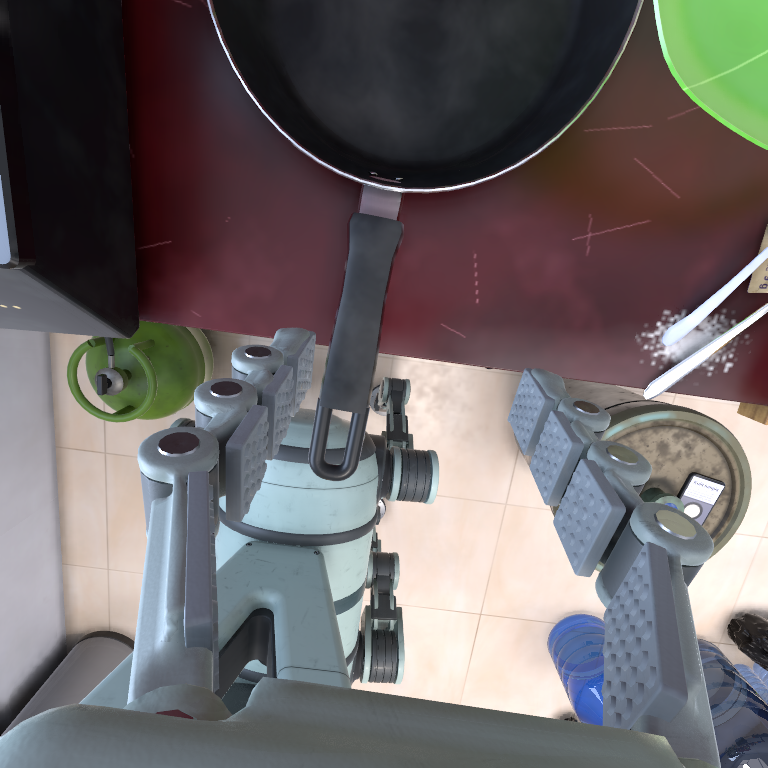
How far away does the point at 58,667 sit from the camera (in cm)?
136.0

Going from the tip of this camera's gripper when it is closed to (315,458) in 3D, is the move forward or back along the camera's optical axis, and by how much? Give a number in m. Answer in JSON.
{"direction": "forward", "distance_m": 0.129}

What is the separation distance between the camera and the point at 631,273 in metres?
0.32

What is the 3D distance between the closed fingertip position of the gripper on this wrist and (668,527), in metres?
0.08

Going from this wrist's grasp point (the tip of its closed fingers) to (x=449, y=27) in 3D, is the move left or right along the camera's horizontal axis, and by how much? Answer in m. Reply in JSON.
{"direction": "right", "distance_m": 0.030}

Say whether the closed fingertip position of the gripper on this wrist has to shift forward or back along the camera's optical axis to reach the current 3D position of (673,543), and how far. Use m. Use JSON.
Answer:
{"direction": "back", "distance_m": 0.063}

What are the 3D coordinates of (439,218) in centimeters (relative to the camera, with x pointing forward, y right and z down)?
(30.6, 3.8, -11.4)

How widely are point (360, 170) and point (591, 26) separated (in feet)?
0.52

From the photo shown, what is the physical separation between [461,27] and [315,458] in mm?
282

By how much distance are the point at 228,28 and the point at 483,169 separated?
0.16 metres

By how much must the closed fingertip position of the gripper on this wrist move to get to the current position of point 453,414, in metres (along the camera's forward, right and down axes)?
(1.118, 0.188, 0.083)

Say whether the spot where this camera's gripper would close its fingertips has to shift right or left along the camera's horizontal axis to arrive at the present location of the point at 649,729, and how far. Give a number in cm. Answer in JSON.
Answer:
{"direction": "right", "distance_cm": 2.7}

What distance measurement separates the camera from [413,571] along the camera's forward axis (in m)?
1.40

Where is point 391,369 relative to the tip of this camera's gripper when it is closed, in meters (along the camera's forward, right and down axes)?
(1.086, 0.010, -0.045)

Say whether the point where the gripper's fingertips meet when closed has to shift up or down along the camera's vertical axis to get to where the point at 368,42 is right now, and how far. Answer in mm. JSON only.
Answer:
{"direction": "up", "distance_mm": 217}

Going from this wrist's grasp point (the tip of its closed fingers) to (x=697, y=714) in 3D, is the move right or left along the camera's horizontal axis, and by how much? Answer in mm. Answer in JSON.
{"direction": "right", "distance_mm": 34}

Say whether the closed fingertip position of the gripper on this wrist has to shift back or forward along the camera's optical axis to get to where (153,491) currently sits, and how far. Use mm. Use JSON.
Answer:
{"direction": "back", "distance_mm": 64}

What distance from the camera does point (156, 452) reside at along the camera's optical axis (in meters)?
0.09

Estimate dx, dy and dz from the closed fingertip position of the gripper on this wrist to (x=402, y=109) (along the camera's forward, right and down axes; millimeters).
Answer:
(137, 1, -181)

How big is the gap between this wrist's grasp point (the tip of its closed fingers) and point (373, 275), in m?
0.13
